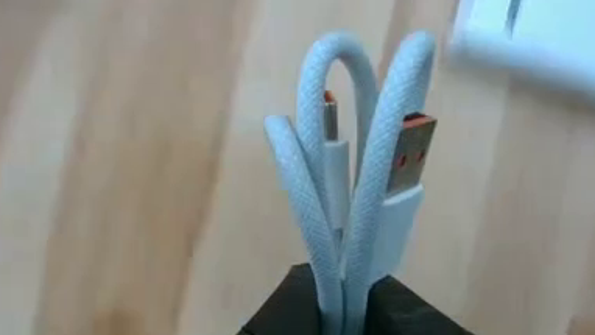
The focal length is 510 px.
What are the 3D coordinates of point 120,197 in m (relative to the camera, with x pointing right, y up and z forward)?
(-0.051, -0.009, 0.145)

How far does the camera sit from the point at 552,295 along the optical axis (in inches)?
6.79

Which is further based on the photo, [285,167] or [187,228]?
[187,228]

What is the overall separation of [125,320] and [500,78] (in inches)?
5.56

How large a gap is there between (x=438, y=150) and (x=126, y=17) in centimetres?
10.3

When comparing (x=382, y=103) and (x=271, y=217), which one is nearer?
(x=382, y=103)

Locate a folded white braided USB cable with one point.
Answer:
(348, 150)

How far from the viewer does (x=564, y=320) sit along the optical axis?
0.173 m

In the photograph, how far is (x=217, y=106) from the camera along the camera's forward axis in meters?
0.151

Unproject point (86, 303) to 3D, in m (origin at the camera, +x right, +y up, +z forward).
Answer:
(-0.061, -0.039, 0.143)

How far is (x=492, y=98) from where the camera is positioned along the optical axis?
16.9 centimetres

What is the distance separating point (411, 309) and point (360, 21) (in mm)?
104

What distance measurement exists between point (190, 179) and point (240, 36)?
45 mm

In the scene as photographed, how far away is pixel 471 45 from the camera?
6.27 inches

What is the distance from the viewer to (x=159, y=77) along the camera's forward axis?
5.83 inches

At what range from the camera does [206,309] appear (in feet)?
0.490

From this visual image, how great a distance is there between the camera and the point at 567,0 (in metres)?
0.157

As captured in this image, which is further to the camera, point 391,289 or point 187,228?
point 187,228
